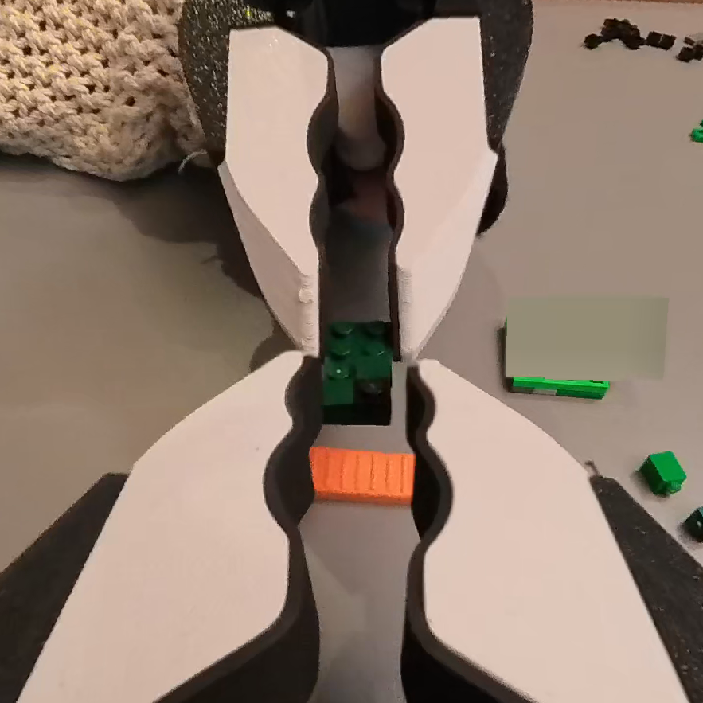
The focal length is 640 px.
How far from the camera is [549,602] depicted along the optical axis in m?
0.072

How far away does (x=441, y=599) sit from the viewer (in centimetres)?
7.2

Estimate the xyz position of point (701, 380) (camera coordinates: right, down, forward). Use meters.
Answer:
(0.124, 0.012, 0.224)

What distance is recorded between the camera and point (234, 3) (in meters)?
0.186

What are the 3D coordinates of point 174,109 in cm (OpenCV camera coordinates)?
(-7.2, -9.6, 27.5)

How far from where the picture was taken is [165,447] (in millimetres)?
99

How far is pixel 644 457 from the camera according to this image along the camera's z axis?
7.93 inches

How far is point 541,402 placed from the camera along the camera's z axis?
8.49 inches

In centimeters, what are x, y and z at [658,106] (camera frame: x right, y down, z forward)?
(16.6, -13.0, 35.9)

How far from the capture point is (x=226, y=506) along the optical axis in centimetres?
8.6

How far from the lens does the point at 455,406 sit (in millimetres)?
109

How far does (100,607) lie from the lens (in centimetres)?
7.1
